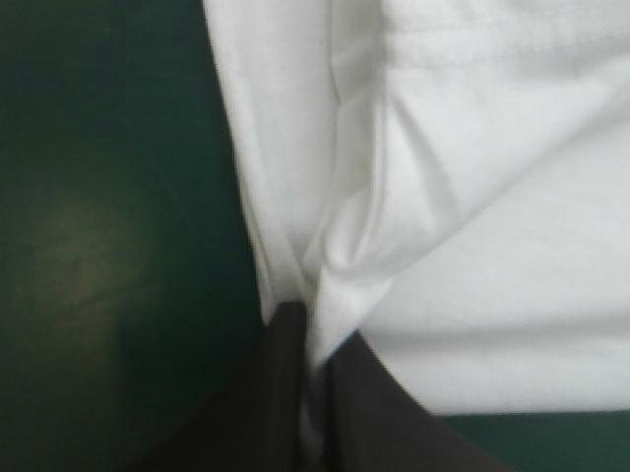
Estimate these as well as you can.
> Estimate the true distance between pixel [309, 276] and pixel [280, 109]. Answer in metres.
0.041 m
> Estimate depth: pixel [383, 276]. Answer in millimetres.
119 mm
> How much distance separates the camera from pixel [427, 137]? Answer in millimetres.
117 mm
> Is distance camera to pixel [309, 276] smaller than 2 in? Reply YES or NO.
NO
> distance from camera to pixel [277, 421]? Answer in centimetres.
7.0 cm
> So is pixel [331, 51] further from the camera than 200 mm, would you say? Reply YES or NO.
NO
